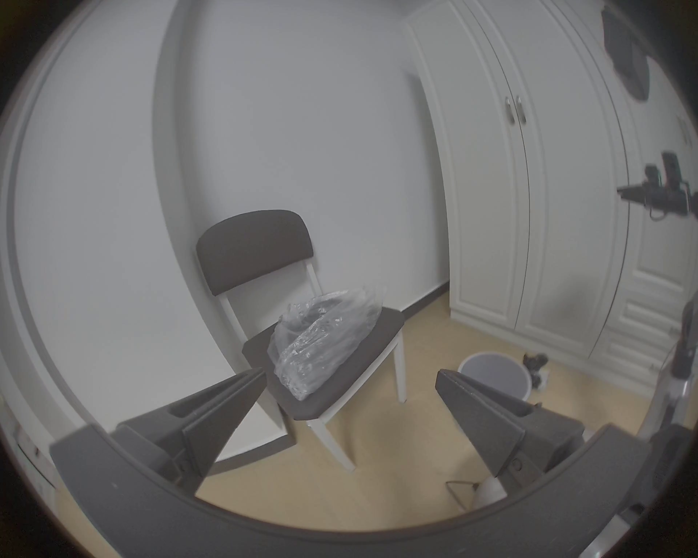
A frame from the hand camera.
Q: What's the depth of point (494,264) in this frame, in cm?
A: About 72.7 cm.
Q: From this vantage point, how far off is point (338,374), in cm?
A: It's roughly 34.8 cm from the lens.
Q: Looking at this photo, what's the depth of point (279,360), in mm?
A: 339 mm.
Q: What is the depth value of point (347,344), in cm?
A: Close to 36.7 cm.
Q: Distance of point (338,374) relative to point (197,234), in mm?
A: Roughly 626 mm.
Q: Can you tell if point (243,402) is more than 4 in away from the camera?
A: No.
